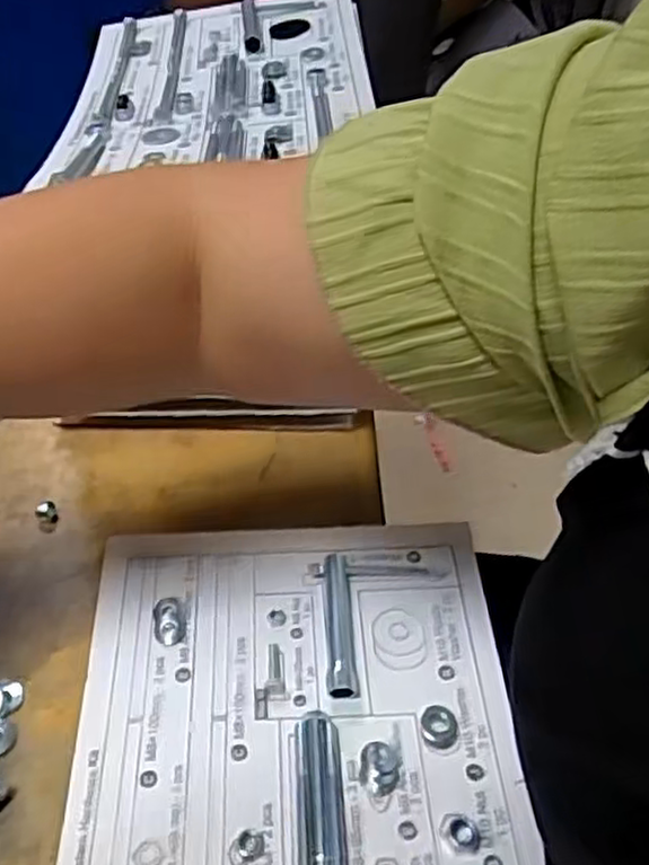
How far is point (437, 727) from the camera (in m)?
0.425
